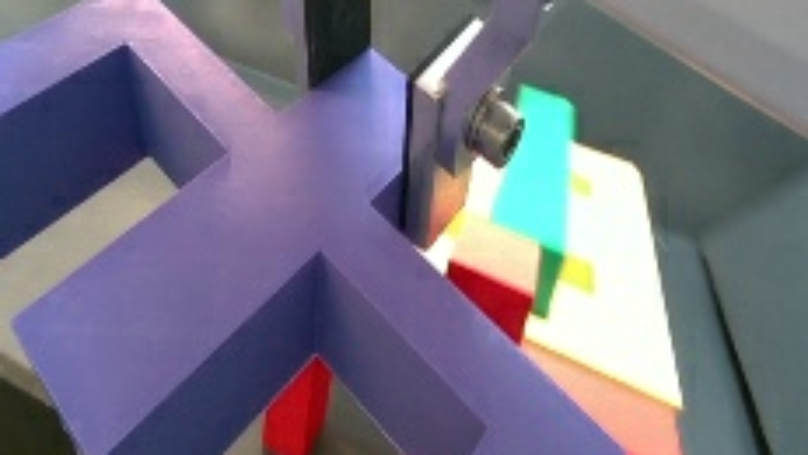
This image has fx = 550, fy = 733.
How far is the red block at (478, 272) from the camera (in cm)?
17.5
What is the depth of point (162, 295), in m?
0.109
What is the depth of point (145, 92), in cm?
15.1
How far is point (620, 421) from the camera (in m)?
0.198
